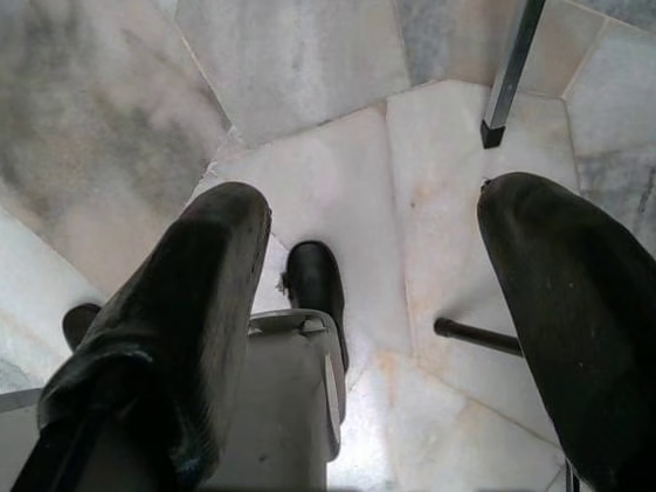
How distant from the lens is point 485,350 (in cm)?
65.6

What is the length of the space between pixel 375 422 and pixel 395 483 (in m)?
0.095

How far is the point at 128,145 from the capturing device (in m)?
0.622

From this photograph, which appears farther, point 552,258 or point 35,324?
point 35,324

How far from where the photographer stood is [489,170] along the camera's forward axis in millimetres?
636

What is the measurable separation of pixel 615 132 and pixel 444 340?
14.49 inches

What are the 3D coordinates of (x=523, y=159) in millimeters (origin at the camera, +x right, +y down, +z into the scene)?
(266, -118, 635)

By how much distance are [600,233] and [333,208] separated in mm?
571

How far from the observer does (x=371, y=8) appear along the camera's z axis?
0.613 m

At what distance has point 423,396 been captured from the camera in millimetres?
659

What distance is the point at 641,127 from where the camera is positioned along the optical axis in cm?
63.6

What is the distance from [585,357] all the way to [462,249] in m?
0.599

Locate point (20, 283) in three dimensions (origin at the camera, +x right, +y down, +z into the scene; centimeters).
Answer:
(-41.5, 5.0, 63.3)

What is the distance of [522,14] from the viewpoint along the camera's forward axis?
1.466ft

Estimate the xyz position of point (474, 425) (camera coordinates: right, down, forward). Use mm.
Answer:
(208, 255, 663)

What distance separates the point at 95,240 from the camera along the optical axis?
631mm

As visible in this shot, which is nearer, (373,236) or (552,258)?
(552,258)

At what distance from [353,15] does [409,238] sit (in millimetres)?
304

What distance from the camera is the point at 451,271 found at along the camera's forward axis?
25.50 inches

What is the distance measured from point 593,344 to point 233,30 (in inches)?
25.35

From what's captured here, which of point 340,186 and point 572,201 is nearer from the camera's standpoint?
point 572,201
